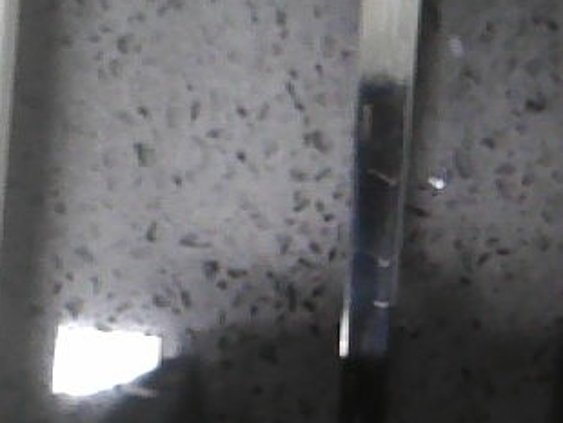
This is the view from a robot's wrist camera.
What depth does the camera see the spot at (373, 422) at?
12.6 cm

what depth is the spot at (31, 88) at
13.0 cm

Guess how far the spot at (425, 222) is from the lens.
12.6 cm

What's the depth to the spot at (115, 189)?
13.0 cm

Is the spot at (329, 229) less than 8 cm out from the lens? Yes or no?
No

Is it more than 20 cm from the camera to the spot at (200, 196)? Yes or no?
No

